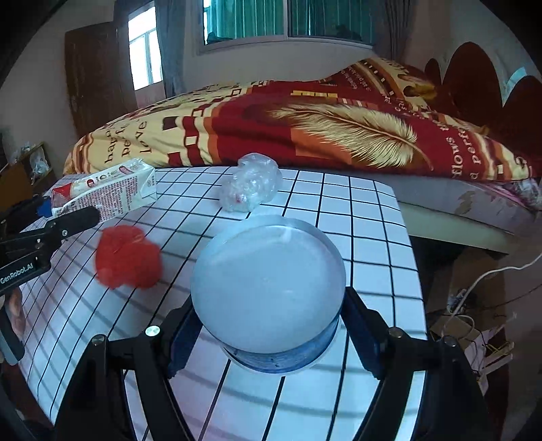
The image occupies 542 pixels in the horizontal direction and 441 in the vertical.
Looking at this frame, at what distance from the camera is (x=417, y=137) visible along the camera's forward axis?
311 mm

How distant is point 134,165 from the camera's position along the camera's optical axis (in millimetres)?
165

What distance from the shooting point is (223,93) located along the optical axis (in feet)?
2.249

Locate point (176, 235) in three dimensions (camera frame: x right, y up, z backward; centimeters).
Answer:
(-12.8, -0.2, -25.5)

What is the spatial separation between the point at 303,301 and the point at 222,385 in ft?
0.380

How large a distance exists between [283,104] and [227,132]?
0.466 ft

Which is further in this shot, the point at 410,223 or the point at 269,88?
the point at 269,88

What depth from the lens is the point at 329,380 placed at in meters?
0.128

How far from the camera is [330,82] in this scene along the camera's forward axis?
1.129m

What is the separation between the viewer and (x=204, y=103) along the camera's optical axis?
0.500m

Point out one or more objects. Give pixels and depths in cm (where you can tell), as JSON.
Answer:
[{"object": "clear plastic wad", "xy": [251, 187]}, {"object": "blue cup", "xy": [271, 299], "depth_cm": 8.3}, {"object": "table", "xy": [369, 244], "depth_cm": 22.6}, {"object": "carton", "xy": [108, 193], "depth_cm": 13.1}, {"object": "crumpled red plastic bag", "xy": [127, 258], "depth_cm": 17.6}]

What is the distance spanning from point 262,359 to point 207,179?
340 mm

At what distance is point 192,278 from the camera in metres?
0.091

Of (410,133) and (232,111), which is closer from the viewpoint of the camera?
(410,133)

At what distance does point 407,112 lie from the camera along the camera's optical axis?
49.0cm

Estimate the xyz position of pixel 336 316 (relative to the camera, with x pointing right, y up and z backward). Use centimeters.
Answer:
(2.5, -3.3, -7.7)

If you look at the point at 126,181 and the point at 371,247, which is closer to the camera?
the point at 126,181

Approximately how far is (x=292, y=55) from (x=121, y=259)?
1844mm
